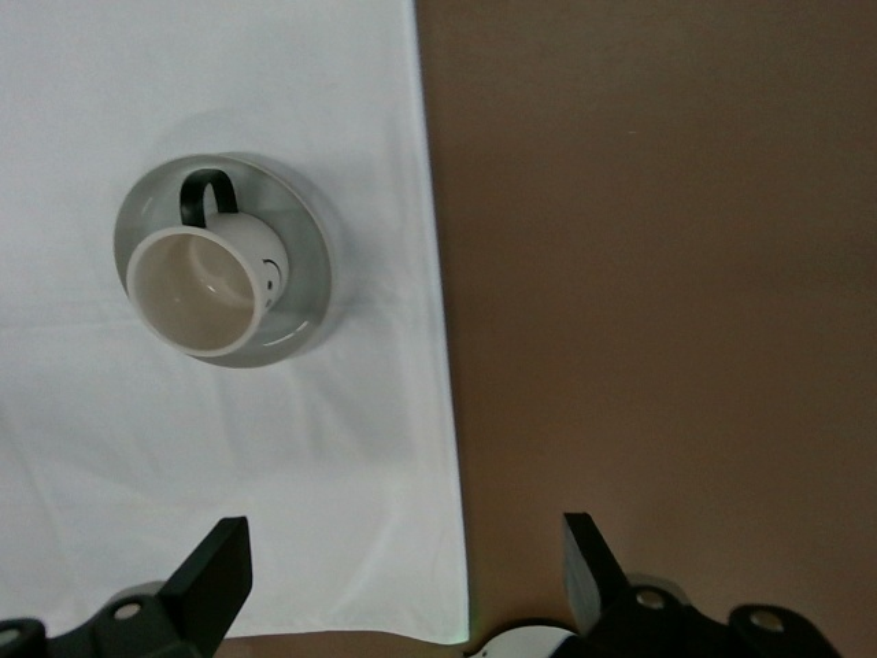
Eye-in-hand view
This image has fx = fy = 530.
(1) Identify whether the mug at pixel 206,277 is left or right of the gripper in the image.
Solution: left
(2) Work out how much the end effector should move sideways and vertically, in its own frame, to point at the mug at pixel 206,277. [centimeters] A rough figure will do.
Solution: left by 19 centimeters, then up by 7 centimeters
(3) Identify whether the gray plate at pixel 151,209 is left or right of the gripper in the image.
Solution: left
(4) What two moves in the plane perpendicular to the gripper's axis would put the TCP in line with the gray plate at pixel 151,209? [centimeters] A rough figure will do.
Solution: left by 22 centimeters, then up by 13 centimeters
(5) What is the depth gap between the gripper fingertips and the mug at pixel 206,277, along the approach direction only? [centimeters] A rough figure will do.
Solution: roughly 30 centimeters
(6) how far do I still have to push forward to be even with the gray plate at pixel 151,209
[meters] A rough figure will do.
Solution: roughly 0.28 meters
